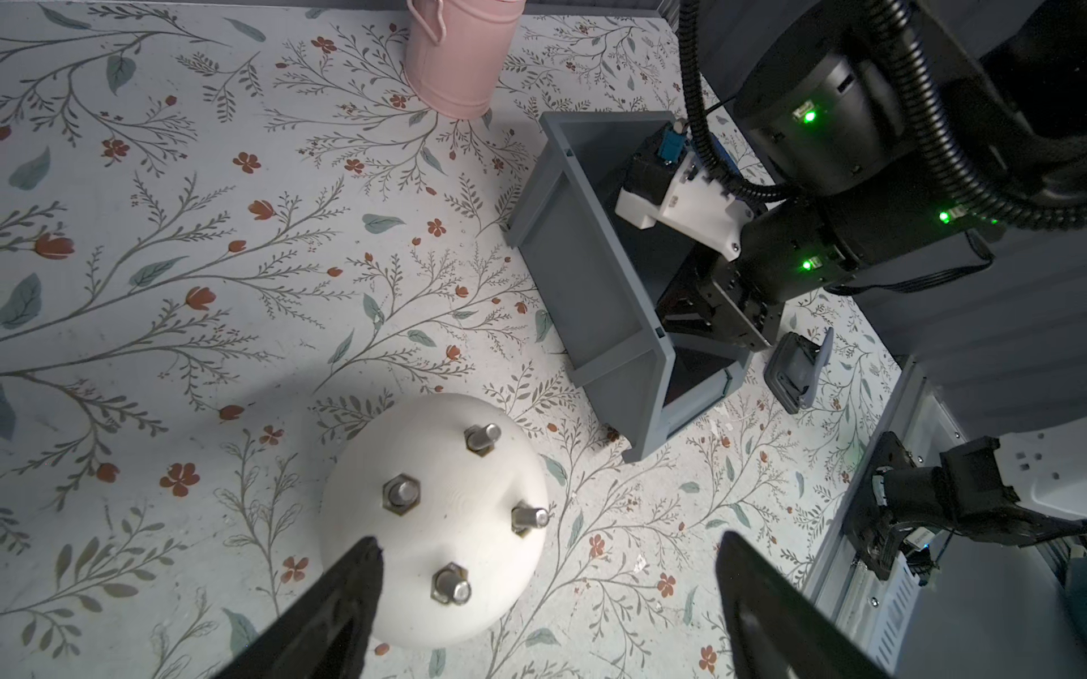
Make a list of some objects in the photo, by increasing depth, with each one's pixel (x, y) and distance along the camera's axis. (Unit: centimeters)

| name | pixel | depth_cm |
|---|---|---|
| white dome with bolts | [451, 490] | 16.4 |
| gray plastic bin | [600, 282] | 28.9 |
| pink metal bucket | [457, 50] | 33.9 |

